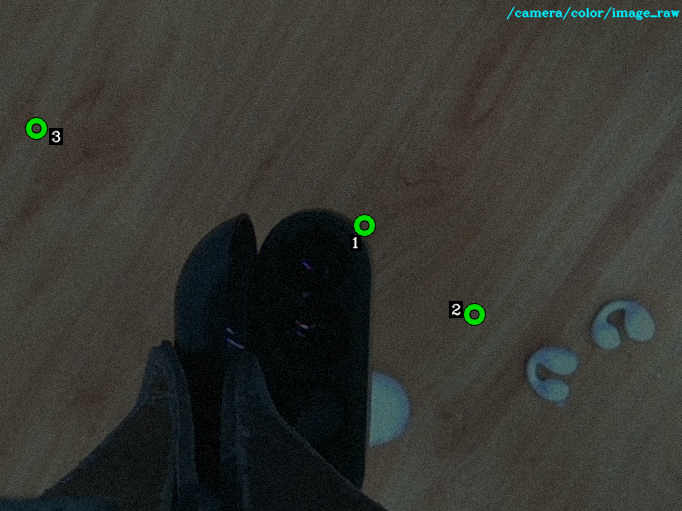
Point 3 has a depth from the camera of 44.6 centimetres.
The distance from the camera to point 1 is 41.1 centimetres.
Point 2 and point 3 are 29.8 centimetres apart.
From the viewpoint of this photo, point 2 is 40.0 centimetres away.
